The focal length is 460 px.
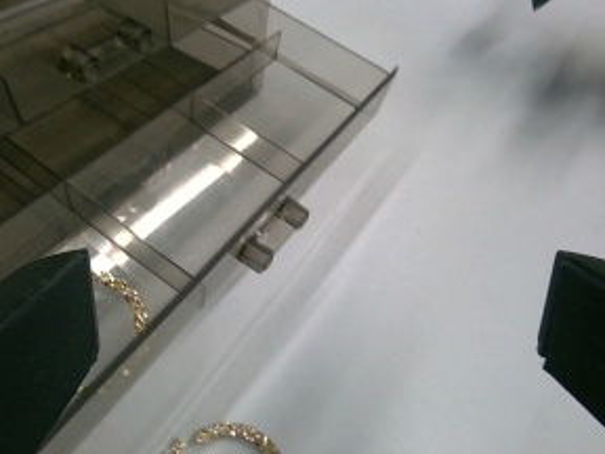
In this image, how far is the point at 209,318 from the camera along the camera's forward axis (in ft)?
0.659

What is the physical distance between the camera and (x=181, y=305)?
141 mm

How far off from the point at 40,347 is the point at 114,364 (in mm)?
57

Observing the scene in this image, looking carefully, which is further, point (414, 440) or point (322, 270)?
point (322, 270)

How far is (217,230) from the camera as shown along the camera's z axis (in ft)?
0.755

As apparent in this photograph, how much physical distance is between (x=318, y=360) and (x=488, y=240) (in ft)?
0.401

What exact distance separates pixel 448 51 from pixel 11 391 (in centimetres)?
38.2

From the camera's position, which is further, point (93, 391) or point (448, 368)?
point (448, 368)

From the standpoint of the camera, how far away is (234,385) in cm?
18.5

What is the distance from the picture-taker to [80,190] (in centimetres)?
19.1

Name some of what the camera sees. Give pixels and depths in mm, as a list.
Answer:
- drawer [179,181]: 245 mm

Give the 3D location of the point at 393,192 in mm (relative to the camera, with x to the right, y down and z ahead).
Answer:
(52, -20, 267)

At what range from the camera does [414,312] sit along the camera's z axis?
0.221 m

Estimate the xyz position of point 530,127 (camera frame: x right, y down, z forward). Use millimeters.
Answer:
(158, -69, 327)

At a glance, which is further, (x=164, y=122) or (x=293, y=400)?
(x=164, y=122)

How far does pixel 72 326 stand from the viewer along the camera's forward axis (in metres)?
0.076

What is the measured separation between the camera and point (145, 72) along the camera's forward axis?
7.57 inches

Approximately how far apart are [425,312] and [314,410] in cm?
7.4
